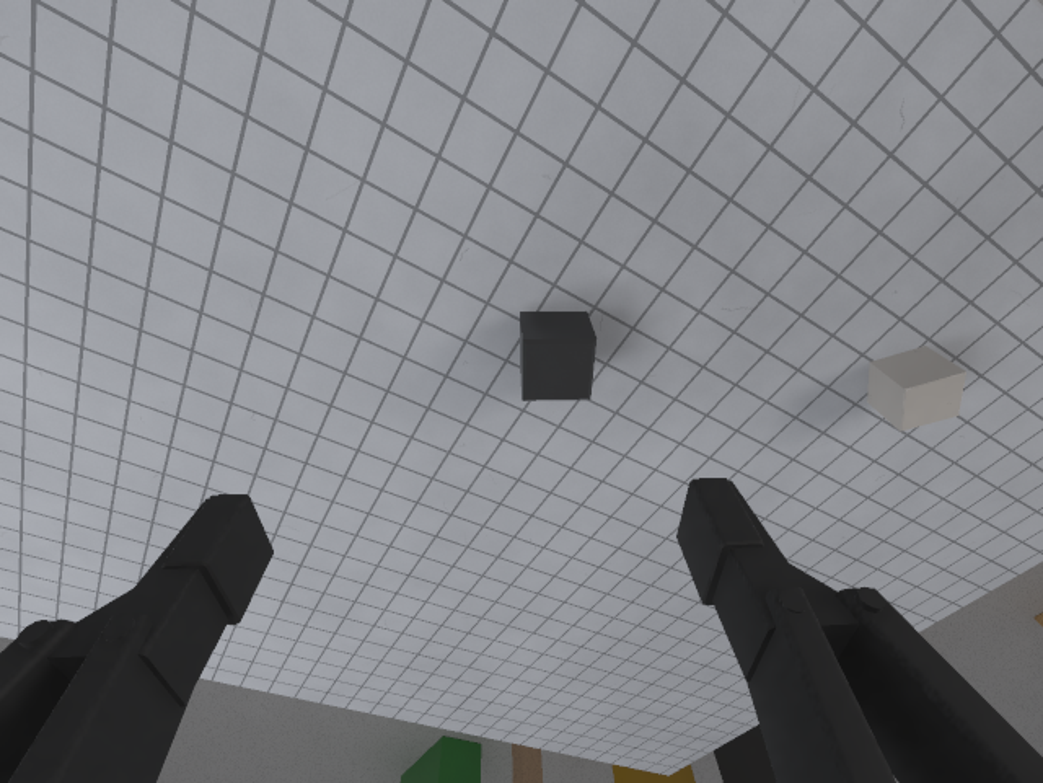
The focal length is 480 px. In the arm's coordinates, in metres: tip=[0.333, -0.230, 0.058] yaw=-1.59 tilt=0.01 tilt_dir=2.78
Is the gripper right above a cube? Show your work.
Cube: pixel (556, 356)
Where the gripper would land: (485, 350)
Gap right in the image: about 0.028 m
Gap up in the image: about 0.012 m
Image right, in the arm's axes = (cos(yaw), sin(yaw)) = (cos(-1.59), sin(-1.59)) = (-0.019, -1.000)
Image up, in the arm's axes = (-sin(yaw), cos(yaw)) = (1.000, -0.019)
Move = gap right * image right + gap up * image up = 0.028 * (-0.019, -1.000) + 0.012 * (1.000, -0.019) = (0.011, -0.028) m
New position = tip + move = (0.333, -0.230) + (0.011, -0.028) = (0.344, -0.258) m
Length of the move = sqrt(0.011^2 + (-0.028)^2) = 0.030 m
Lined up (within 0.02 m)? 0.030 >= 0.02, so no
